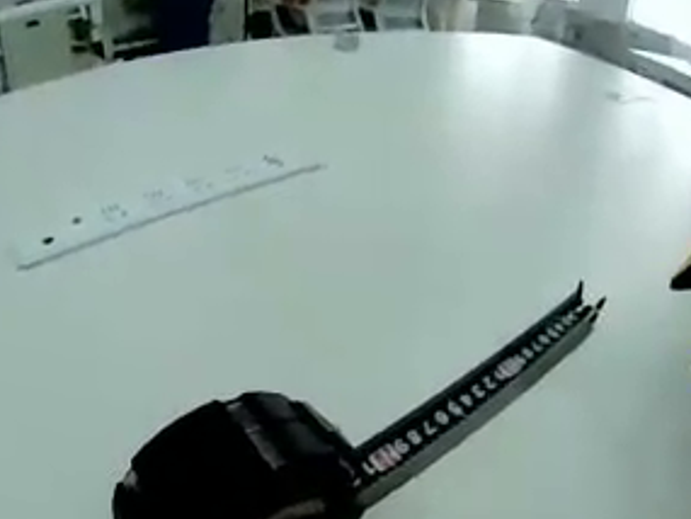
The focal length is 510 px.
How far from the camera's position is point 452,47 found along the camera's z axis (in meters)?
1.23

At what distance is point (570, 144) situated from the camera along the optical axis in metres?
0.69

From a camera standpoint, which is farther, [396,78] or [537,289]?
[396,78]

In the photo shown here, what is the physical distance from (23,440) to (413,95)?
0.71 meters

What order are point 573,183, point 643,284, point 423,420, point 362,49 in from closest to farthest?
point 423,420
point 643,284
point 573,183
point 362,49

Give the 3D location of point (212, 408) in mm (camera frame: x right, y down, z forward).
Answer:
(-43, 48, 156)

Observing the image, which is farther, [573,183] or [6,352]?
[573,183]

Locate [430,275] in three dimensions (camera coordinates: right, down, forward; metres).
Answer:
(0.062, 0.011, 0.372)

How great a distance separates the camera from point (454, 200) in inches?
18.89

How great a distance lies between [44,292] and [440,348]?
0.27 meters

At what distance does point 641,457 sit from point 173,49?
3143 mm

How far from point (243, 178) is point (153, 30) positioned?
121.85 inches

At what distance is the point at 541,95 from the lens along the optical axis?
915mm

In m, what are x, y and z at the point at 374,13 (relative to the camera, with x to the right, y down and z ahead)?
(0.239, -1.802, 3.446)

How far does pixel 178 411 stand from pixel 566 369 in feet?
0.78

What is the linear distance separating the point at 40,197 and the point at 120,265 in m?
0.17

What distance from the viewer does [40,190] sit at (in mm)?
443

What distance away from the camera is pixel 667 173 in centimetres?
67.3

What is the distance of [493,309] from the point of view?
34.6 cm

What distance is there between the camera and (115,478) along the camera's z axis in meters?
0.21

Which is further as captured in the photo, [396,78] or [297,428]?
[396,78]

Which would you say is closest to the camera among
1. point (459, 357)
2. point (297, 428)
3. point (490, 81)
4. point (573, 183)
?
point (297, 428)

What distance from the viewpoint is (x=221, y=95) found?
27.61 inches
